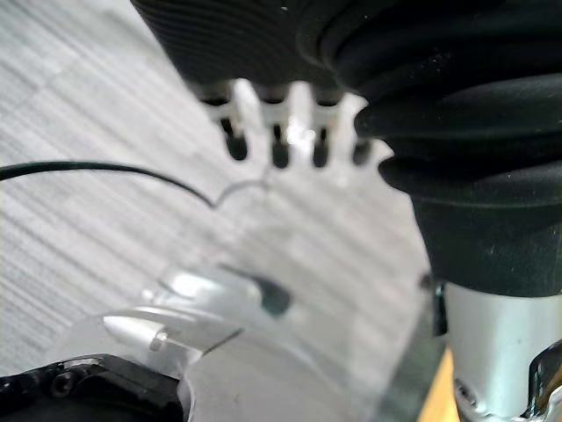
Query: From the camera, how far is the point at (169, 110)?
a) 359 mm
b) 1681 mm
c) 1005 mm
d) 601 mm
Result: d)
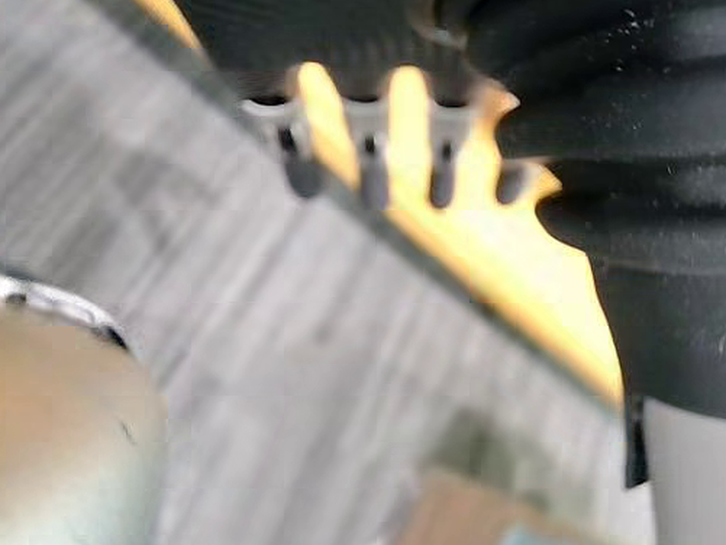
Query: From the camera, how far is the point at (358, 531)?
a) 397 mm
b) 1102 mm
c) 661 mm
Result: c)
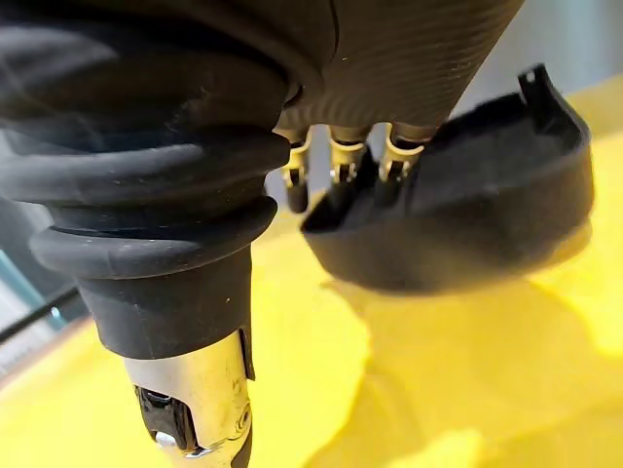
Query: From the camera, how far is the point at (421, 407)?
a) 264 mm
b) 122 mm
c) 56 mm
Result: b)
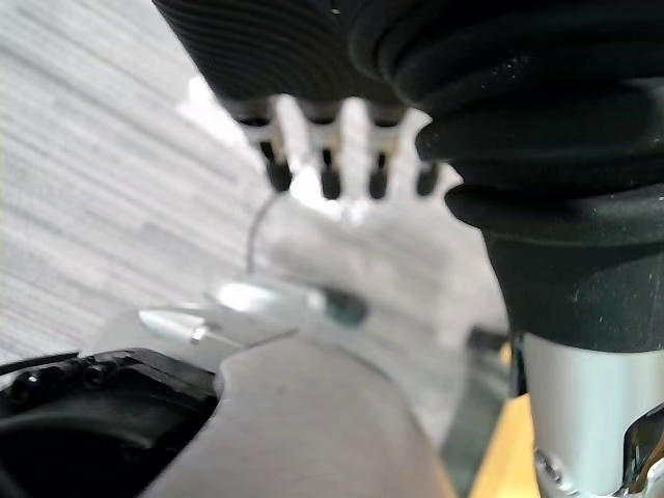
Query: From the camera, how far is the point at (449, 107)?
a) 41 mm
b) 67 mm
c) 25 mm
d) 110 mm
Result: b)
